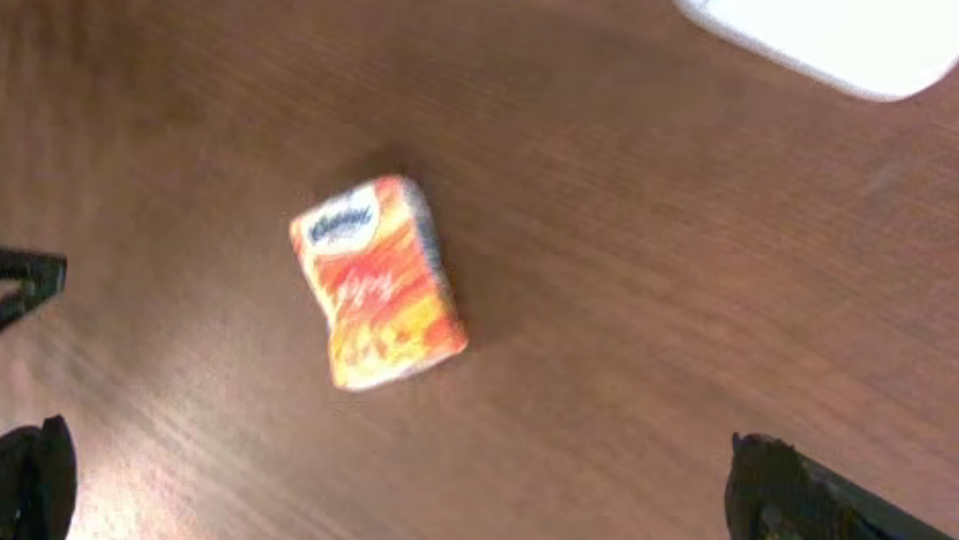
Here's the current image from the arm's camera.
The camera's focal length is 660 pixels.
[request] From end to end, how long is the orange packet at pixel (365, 237)? Reply in plain English.
[reply] The physical length of the orange packet at pixel (365, 237) comes to roughly 7.8 cm.
[request] open gripper how much for the orange packet at pixel (365, 237)? Reply in plain English.
[reply] Edge to edge, the orange packet at pixel (365, 237) spans 5.0 cm.
[request] Checking: how far is the orange packet at pixel (365, 237) from my camera right now? Reply in plain English.
[reply] From the look of it, the orange packet at pixel (365, 237) is 26.8 cm from the camera.
